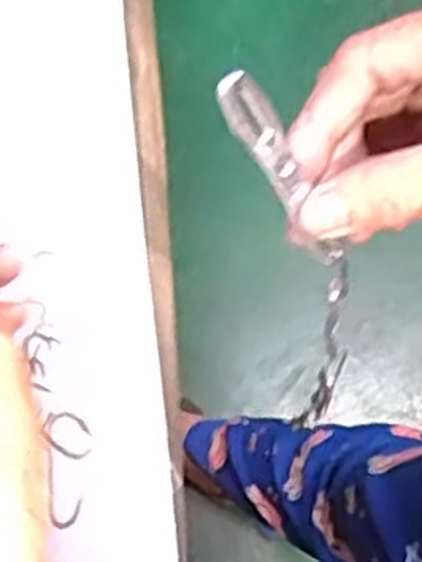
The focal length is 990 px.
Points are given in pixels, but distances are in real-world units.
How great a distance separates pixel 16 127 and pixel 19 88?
0.021 metres

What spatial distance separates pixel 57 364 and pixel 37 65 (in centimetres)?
14.6

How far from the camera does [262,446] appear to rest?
970 mm

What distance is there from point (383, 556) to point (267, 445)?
0.886 feet

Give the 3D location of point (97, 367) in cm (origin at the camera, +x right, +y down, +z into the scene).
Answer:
(-4.8, 3.6, 42.9)

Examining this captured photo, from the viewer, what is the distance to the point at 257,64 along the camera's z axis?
1505 millimetres

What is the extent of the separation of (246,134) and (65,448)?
8.21 inches

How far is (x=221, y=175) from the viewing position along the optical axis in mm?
1402

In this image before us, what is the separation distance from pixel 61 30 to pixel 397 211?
10.75 inches

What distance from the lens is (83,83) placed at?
47.3 centimetres

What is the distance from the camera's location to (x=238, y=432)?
101.0cm

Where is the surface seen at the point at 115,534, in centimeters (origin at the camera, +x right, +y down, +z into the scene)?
(-3.8, 10.0, 41.0)

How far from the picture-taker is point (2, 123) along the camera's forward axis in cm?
46.3

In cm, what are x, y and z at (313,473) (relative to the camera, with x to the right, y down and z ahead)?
(8.7, 16.2, 85.4)

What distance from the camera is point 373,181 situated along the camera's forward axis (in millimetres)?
259

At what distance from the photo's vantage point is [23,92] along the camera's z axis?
0.469 m

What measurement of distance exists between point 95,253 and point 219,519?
0.754m

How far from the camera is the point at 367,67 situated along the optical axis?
0.844ft
